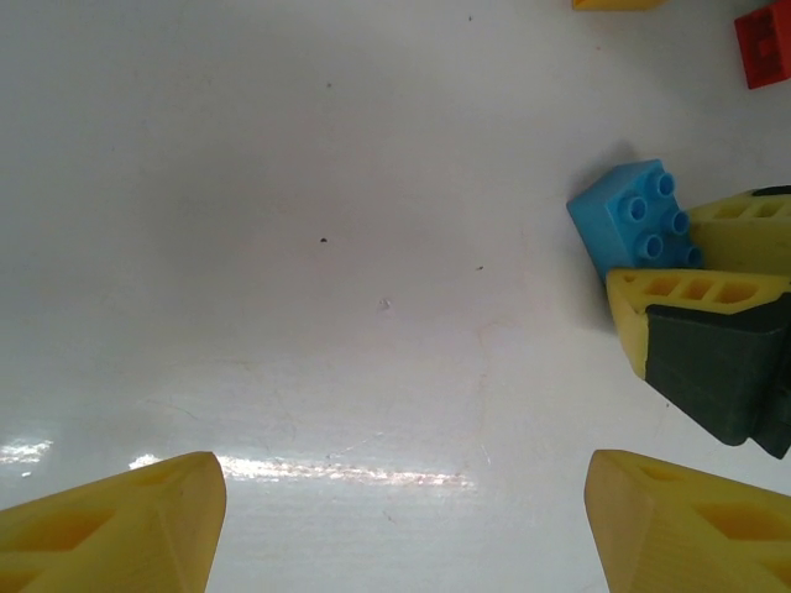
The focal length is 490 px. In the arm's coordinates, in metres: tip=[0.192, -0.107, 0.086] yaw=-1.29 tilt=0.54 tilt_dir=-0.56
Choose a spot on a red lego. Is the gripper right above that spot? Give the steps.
Red lego: at (761, 30)
Spot straight below the gripper: (314, 382)
Gap right in the image ≈ 0.195 m
Gap up in the image ≈ 0.134 m
Image right, in the arm's axes = (cos(yaw), sin(yaw)) = (cos(-1.29), sin(-1.29)) = (0.277, -0.961)
Image up, in the arm's axes = (-sin(yaw), cos(yaw)) = (0.961, 0.277)
Move = gap right × image right + gap up × image up = 0.195 × (0.277, -0.961) + 0.134 × (0.961, 0.277) = (0.183, -0.150) m
Target = tip + move = (0.192, -0.107) + (0.183, -0.150) = (0.375, -0.257) m
Distance to move = √(0.183² + (-0.150)²) = 0.237 m
Lined up (within 0.02 m)? 0.237 ≥ 0.02, so no
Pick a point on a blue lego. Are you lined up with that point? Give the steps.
Blue lego: at (630, 221)
Spot straight below the gripper: (314, 382)
Gap right in the image ≈ 0.111 m
Gap up in the image ≈ 0.051 m
Image right, in the arm's axes = (cos(yaw), sin(yaw)) = (cos(-1.29), sin(-1.29)) = (0.277, -0.961)
Image up, in the arm's axes = (-sin(yaw), cos(yaw)) = (0.961, 0.277)
Move = gap right × image right + gap up × image up = 0.111 × (0.277, -0.961) + 0.051 × (0.961, 0.277) = (0.080, -0.093) m
Target = tip + move = (0.192, -0.107) + (0.080, -0.093) = (0.272, -0.200) m
Distance to move = √(0.080² + (-0.093)²) = 0.123 m
Lined up (within 0.02 m)? 0.123 ≥ 0.02, so no
